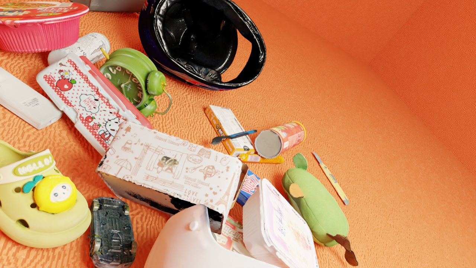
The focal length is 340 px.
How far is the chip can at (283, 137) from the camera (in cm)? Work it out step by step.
Opposite edges: (256, 150), (304, 126)
Physical size across the line of sight: about 13.8 cm
Apparent size = sqrt((304 - 256)^2 + (150 - 126)^2) = 54 px
Depth = focal length * physical size / apparent size = 340 * 13.8 / 54 = 86.9 cm
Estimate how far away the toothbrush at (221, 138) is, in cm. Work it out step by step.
Opposite edges: (211, 143), (256, 129)
Physical size across the line of sight: about 11.0 cm
Apparent size = sqrt((256 - 211)^2 + (143 - 129)^2) = 47 px
Depth = focal length * physical size / apparent size = 340 * 11.0 / 47 = 79.6 cm
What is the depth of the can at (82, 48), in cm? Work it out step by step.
Opposite edges: (48, 64), (106, 37)
Physical size across the line of sight: about 13.1 cm
Apparent size = sqrt((106 - 48)^2 + (64 - 37)^2) = 64 px
Depth = focal length * physical size / apparent size = 340 * 13.1 / 64 = 69.6 cm
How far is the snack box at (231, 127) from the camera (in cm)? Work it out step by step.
Opposite edges: (210, 104), (240, 154)
Physical size across the line of sight: about 14.1 cm
Apparent size = sqrt((240 - 210)^2 + (154 - 104)^2) = 58 px
Depth = focal length * physical size / apparent size = 340 * 14.1 / 58 = 82.7 cm
